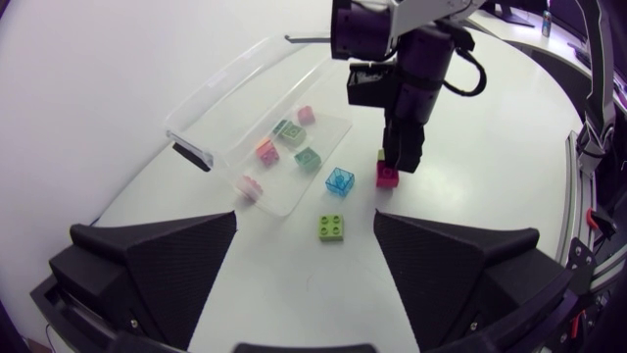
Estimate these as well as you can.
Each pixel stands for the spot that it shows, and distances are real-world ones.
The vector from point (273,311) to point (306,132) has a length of 0.249 metres.
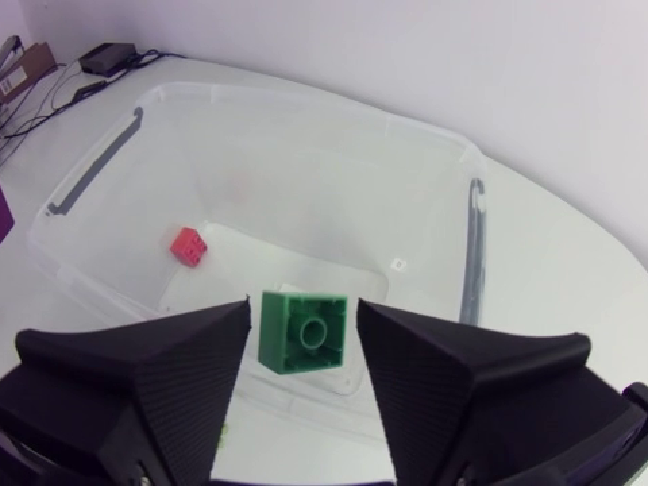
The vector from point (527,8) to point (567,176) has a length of 0.276 metres.
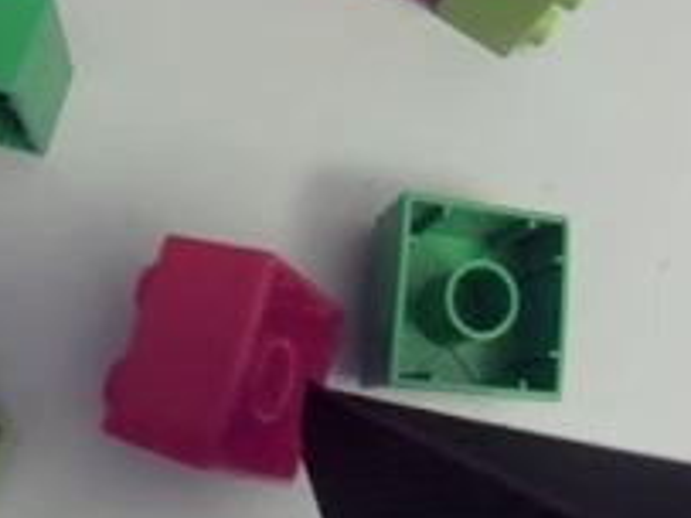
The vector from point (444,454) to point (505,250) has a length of 0.076 metres.
